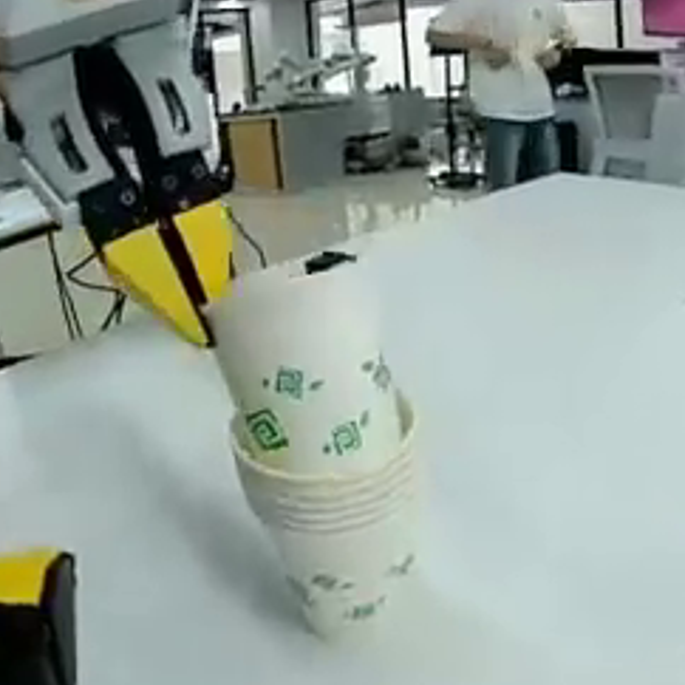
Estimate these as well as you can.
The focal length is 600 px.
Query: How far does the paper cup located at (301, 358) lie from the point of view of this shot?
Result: About 0.188 m.
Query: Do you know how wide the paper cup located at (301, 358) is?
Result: About 0.055 m.
